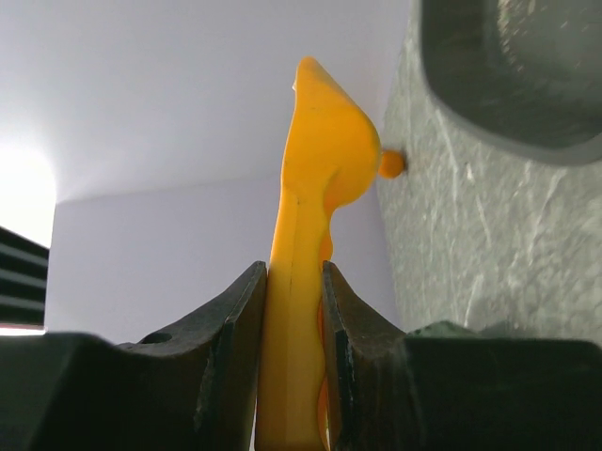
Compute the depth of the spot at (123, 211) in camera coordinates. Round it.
Roughly 40 in from the viewpoint.
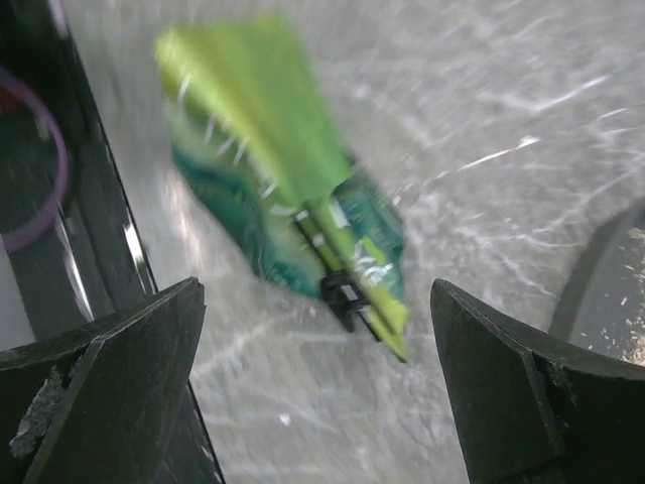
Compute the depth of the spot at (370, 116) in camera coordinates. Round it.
Roughly 16 in from the viewpoint.
